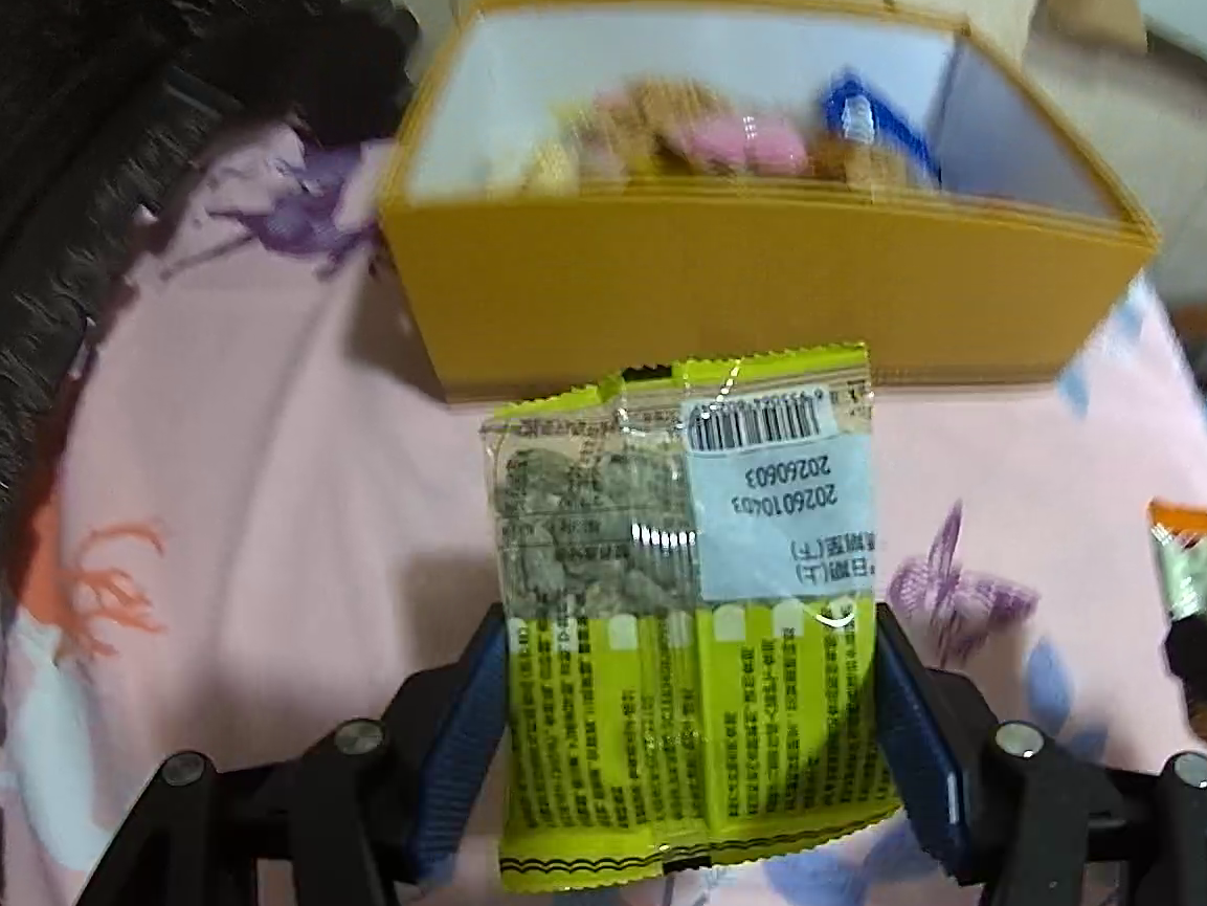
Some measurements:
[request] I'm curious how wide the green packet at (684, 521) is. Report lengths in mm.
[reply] roughly 63 mm
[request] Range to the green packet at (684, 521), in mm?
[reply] roughly 108 mm
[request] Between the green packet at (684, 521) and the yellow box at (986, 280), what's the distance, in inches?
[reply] roughly 7.9 in
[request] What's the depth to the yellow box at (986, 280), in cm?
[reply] roughly 24.0 cm
